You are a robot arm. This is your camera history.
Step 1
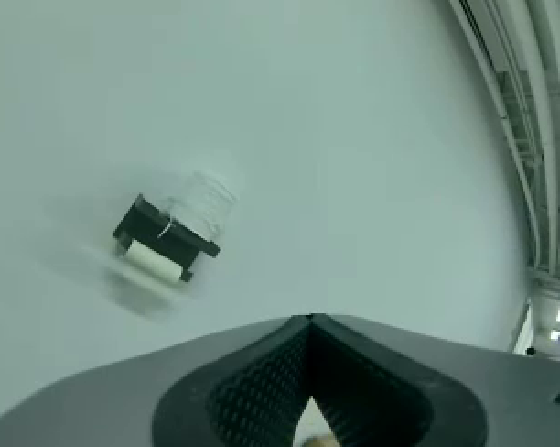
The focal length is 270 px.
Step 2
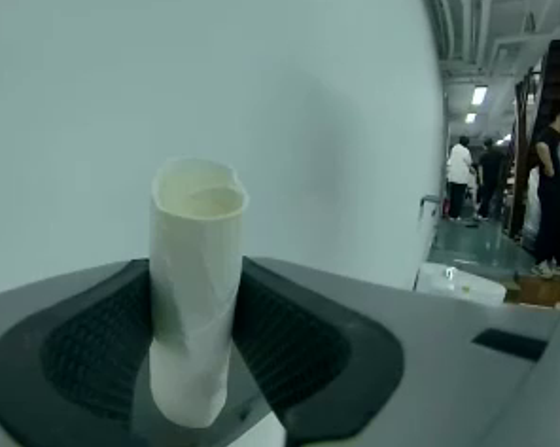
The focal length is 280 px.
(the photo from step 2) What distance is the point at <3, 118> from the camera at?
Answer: approx. 0.078 meters
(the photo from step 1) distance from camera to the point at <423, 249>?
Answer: approx. 1.060 meters
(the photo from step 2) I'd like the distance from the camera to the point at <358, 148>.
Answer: approx. 0.483 meters
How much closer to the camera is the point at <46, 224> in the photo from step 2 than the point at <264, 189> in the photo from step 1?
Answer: 0.526 meters
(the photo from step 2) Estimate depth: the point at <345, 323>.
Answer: approx. 0.071 meters
